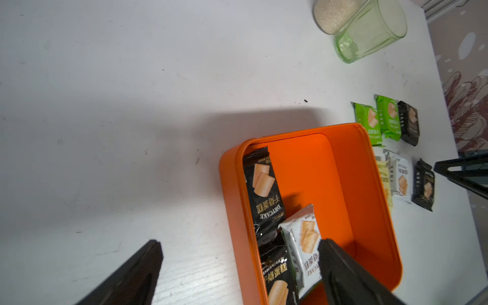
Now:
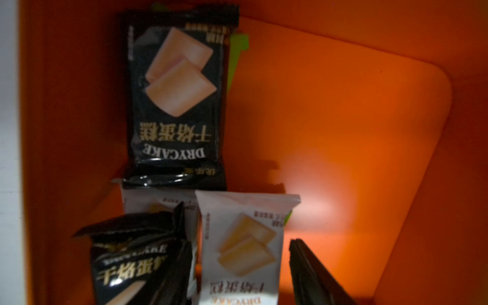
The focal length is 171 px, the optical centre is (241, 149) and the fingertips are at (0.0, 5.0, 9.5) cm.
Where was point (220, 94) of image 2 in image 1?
[275, 180]
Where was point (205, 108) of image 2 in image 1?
[274, 188]
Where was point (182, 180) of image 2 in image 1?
[274, 223]
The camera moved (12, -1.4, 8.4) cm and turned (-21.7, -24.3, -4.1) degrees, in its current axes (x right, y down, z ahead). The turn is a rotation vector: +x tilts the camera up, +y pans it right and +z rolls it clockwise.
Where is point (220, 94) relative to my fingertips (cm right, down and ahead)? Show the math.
Same point in image 1: (275, 180)
Lens distortion: small
Without the rotation = (275, 180) rotated by (21.7, 24.3, 4.1) degrees = (364, 119)
Parallax in x = 364 − 220 = 144 px
Pixels from centre = 364 − 241 = 123 px
Depth = (focal length × move right − pixels from centre × move ahead) / parallax = (171 × 12 − 123 × 8.4) / 144 = (2052 − 1033.2) / 144 = 1018.8 / 144 = 7.1 cm
Right of the camera ≈ -0.9 cm
Down from the camera ≈ -2.1 cm
From the fingertips = (right, down, depth) − fingertips = (-0.9, -2.1, 7.1) − (0.0, 5.0, 9.5) = (-0.9, -7.1, -2.4) cm
Between the fingers? no
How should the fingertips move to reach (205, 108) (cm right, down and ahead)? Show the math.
Same point in image 1: (274, 188)
Lens distortion: small
Without the rotation = (274, 188) rotated by (21.7, 24.3, 4.1) degrees = (360, 128)
Parallax in x = 360 − 205 = 155 px
Pixels from centre = 360 − 241 = 119 px
Depth = (focal length × move right − pixels from centre × move ahead) / parallax = (171 × 12 − 119 × 8.4) / 155 = (2052 − 999.6) / 155 = 1052.4 / 155 = 6.8 cm
Right of the camera = (x − centre x) × depth / focal length = (205 − 241) × 6.8 / 171 = -1.4 cm
Down from the camera = (y − centre y) × depth / focal length = (108 − 149) × 6.8 / 171 = -1.6 cm
From the fingertips = (right, down, depth) − fingertips = (-1.4, -1.6, 6.8) − (0.0, 5.0, 9.5) = (-1.4, -6.6, -2.7) cm
Between the fingers? no
